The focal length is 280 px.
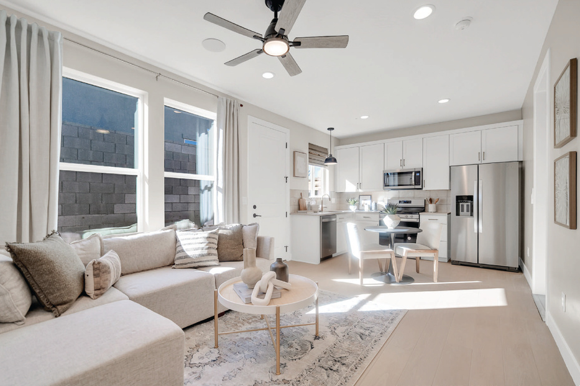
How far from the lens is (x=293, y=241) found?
16.7 feet

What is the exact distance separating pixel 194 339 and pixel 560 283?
2.78m

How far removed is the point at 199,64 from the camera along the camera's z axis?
3.09 m

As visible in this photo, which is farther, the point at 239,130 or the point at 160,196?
the point at 239,130

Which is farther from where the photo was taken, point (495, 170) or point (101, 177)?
point (495, 170)

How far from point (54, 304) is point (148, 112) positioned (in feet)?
6.89

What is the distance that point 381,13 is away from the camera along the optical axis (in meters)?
2.26

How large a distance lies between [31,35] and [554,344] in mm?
4713

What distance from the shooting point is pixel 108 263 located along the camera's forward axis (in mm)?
1969

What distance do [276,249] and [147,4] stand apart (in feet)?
12.0

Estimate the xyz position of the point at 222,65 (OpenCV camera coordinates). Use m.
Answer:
(-0.76, -1.42, 3.11)

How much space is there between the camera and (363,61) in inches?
119

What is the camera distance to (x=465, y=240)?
4692 mm

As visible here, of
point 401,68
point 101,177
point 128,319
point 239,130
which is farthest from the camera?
point 239,130

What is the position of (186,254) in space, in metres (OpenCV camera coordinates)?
(-1.06, 0.62, 2.77)

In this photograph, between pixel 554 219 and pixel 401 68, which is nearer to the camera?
pixel 554 219

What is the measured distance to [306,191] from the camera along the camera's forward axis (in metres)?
5.62

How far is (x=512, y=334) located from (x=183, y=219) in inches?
135

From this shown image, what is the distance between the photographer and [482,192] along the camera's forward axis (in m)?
4.54

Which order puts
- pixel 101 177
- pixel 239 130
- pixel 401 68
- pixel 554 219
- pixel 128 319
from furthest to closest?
pixel 239 130
pixel 401 68
pixel 101 177
pixel 554 219
pixel 128 319

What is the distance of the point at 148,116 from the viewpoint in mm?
3012

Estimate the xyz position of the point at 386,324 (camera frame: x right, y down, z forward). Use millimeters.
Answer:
(847, 1166, 2470)

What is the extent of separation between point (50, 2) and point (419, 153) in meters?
5.51
